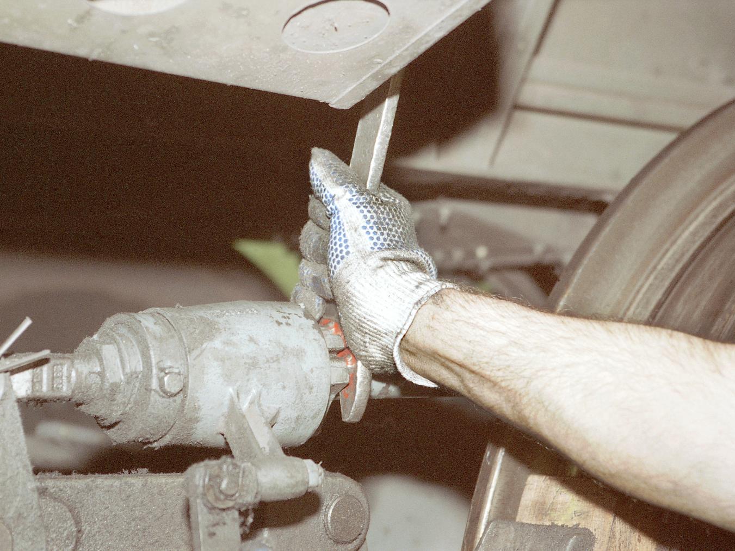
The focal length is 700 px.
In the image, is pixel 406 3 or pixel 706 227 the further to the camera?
pixel 706 227

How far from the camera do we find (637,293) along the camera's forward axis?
936 mm

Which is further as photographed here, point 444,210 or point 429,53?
point 444,210

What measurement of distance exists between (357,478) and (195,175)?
0.81 meters

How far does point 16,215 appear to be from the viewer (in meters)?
1.24

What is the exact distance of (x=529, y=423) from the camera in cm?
76

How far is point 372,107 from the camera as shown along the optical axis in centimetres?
84

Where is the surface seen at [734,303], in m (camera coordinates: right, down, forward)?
(0.49, 0.04, 0.94)

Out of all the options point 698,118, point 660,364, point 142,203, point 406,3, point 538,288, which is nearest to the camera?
point 406,3

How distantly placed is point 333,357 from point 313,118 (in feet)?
1.73

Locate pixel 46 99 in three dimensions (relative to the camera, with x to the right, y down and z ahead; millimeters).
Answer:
(-476, -262, 1043)

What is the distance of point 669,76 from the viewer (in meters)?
1.50

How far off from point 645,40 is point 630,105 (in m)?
0.14

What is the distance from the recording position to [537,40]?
1.32 m

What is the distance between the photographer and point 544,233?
1.70 m

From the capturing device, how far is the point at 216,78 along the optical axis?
67cm

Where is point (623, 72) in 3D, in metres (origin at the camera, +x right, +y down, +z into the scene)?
(0.53, -0.42, 1.45)

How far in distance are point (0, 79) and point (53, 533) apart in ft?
2.25

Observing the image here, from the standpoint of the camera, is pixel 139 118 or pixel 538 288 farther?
pixel 538 288

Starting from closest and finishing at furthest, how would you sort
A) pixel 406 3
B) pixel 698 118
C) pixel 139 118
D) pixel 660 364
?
pixel 406 3 < pixel 660 364 < pixel 139 118 < pixel 698 118

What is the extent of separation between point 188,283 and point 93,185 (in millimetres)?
274

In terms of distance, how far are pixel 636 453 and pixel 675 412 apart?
0.06m

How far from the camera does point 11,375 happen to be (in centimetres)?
63
